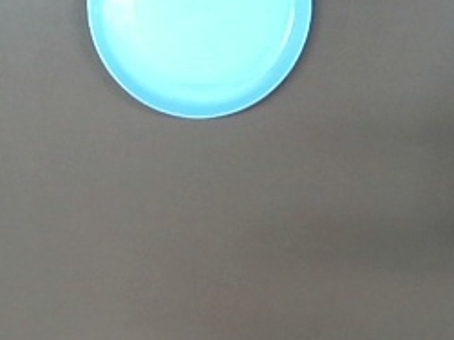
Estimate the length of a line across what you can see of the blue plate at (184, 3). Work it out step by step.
Actual size ≈ 18.5 cm
Endpoints: (89, 3), (312, 3)
Size in pixels = 312 - 89 = 223 px
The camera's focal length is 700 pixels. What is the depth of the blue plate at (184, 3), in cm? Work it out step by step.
Distance = focal length · actual size / size in pixels = 700 · 18.5 / 223 = 58.1 cm
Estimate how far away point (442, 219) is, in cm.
62.5
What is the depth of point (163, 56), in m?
0.599
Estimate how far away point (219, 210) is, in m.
0.631
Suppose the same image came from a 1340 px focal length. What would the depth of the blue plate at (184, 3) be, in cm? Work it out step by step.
Distance = focal length · actual size / size in pixels = 1340 · 18.5 / 223 = 111.2 cm
